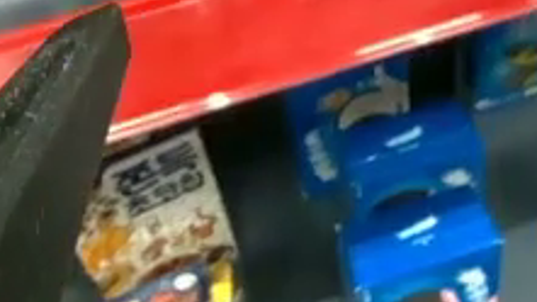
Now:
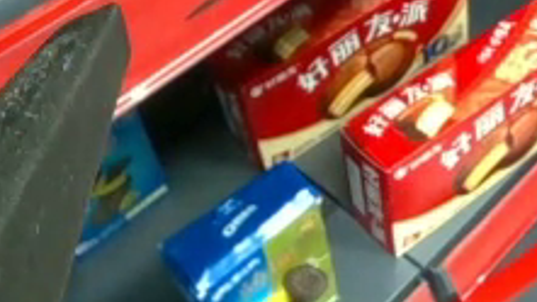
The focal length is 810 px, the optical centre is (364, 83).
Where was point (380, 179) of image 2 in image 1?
out of view
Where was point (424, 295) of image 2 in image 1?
out of view
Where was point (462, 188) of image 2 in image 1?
out of view
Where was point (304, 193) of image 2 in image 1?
out of view
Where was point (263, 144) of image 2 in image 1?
out of view
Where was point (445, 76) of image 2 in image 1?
out of view
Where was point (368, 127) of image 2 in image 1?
out of view
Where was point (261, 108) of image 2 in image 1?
out of view
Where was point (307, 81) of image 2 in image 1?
out of view
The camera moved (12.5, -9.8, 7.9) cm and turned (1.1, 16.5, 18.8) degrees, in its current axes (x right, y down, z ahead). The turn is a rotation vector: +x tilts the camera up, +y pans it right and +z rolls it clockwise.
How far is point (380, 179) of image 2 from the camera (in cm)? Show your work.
Same point in image 1: out of view, so can't triangulate
Estimated depth ≈ 56.7 cm
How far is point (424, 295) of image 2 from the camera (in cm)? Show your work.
Same point in image 1: out of view, so can't triangulate
Estimated depth ≈ 62.6 cm
